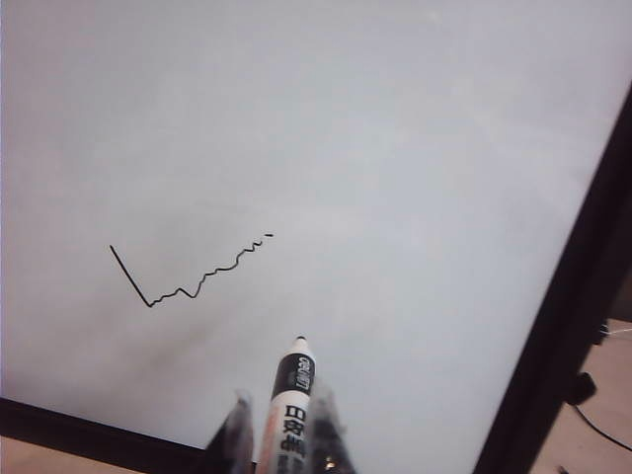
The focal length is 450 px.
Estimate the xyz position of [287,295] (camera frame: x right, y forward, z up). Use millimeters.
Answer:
(-26, 347, -47)

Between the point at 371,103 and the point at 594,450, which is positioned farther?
the point at 594,450

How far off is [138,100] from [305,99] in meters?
0.12

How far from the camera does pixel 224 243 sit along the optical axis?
33.9 cm

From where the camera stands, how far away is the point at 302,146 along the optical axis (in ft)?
0.97

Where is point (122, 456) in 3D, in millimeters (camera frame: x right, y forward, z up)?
(-188, 427, -209)

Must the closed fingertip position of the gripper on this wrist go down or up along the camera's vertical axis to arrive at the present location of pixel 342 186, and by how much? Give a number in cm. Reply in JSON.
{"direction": "up", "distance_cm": 7.1}

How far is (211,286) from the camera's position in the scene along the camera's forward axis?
0.36 meters

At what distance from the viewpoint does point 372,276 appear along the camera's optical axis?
1.071ft

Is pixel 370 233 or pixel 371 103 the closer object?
pixel 371 103

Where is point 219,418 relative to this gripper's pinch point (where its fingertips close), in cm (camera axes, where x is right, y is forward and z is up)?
(-8.5, 31.9, -13.1)

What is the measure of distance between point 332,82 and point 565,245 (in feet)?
0.59

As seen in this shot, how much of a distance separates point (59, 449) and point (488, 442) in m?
0.39

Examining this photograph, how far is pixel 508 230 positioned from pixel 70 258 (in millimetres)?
339

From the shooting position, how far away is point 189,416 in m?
0.42

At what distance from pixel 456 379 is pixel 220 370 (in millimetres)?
197

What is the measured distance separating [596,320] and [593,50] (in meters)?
0.17

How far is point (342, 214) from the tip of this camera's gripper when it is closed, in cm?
22.3

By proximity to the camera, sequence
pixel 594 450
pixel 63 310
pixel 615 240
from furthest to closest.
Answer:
pixel 594 450
pixel 63 310
pixel 615 240

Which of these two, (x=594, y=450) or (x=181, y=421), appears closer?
(x=181, y=421)

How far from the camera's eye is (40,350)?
1.390 ft

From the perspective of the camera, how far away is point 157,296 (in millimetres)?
372

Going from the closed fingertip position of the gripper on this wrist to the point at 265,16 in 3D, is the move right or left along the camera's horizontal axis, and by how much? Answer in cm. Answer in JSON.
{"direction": "left", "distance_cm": 2.5}

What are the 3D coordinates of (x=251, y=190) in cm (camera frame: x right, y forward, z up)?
(-5.0, 31.7, 3.2)

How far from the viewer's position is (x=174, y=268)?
14.06 inches

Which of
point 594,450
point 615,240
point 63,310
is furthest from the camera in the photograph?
point 594,450

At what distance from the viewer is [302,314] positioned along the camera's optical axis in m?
0.35
